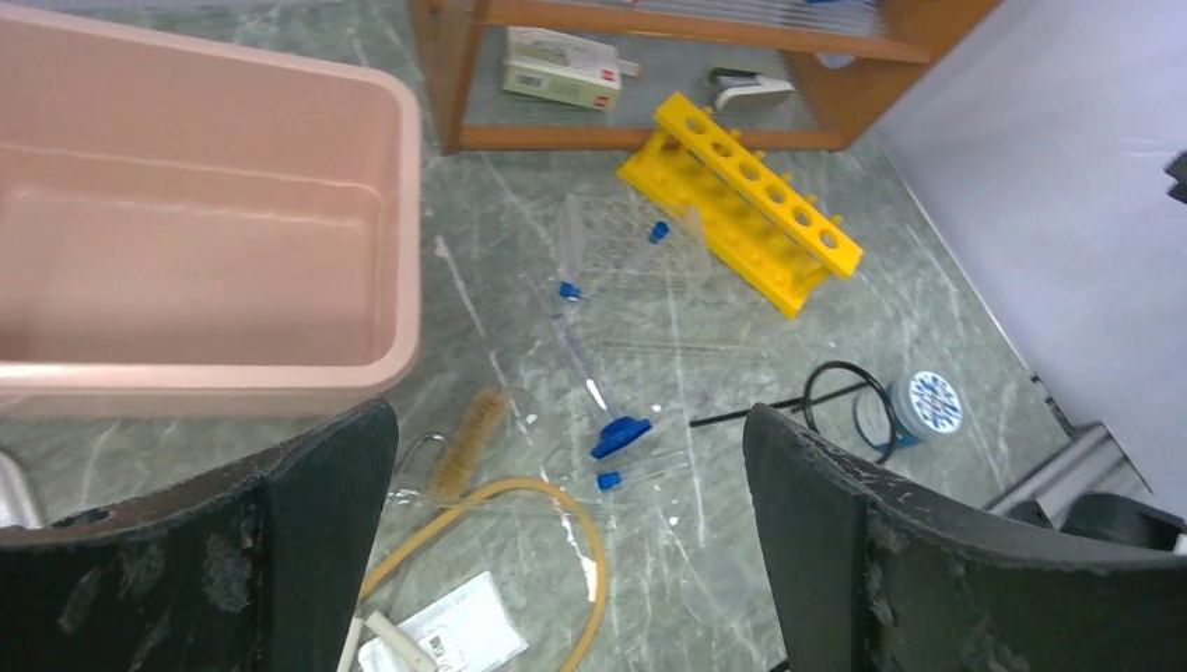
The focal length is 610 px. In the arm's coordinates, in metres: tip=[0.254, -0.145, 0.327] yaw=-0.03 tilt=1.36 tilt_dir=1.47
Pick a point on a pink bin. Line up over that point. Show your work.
Pink bin: at (212, 161)
Going straight down, the gripper lands at: (426, 556)
Gap right in the image ≈ -0.191 m
Gap up in the image ≈ 0.252 m
Image right, in the arm's axes = (cos(yaw), sin(yaw)) = (cos(-0.03), sin(-0.03)) = (1.000, -0.030)
Image up, in the arm's axes = (-sin(yaw), cos(yaw)) = (0.030, 1.000)
Move = gap right × image right + gap up × image up = -0.191 × (1.000, -0.030) + 0.252 × (0.030, 1.000) = (-0.183, 0.258) m
Goal = tip + move = (0.254, -0.145) + (-0.183, 0.258) = (0.071, 0.113) m
Length of the move = √((-0.183)² + 0.258²) = 0.316 m
Already lined up (within 0.02 m)? 0.316 ≥ 0.02, so no
